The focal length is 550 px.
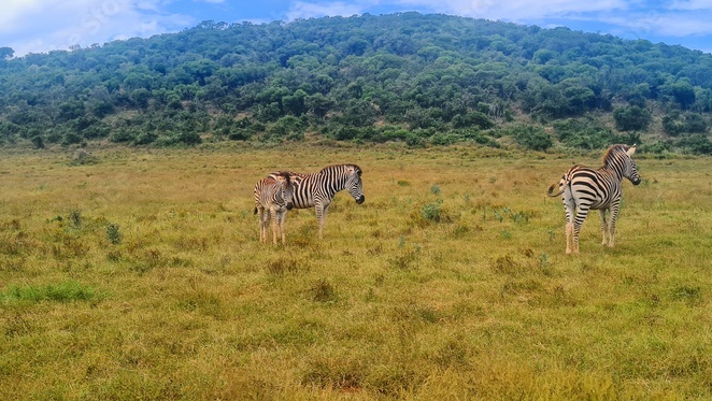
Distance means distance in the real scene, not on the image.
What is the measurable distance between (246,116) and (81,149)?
98.2 ft

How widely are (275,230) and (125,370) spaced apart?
26.0 ft

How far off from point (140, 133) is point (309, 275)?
2259 inches

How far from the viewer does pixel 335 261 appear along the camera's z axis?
1177 cm

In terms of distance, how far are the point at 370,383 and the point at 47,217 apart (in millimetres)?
15831

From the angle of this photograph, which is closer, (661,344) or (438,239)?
(661,344)

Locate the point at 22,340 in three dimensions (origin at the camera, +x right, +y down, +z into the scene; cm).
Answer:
(-439, 182, 739)

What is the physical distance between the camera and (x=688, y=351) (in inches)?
265

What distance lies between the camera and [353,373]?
249 inches

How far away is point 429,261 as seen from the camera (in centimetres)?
1168

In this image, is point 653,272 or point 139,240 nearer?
point 653,272

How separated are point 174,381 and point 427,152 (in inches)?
1766

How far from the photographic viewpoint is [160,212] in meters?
19.1

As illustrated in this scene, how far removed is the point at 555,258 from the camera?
39.4ft

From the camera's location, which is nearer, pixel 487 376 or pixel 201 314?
pixel 487 376

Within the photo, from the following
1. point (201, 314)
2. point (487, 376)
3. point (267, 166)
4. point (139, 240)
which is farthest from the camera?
point (267, 166)

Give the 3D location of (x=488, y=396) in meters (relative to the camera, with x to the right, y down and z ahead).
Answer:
(1.22, 1.79, 5.15)

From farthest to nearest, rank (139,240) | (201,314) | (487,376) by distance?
1. (139,240)
2. (201,314)
3. (487,376)

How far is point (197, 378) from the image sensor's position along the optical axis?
240 inches

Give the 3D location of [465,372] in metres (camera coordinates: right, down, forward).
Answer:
(1.19, 1.87, 6.11)

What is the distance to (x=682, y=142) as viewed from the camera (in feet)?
194

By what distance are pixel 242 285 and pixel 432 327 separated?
389cm

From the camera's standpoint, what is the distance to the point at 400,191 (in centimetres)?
2401
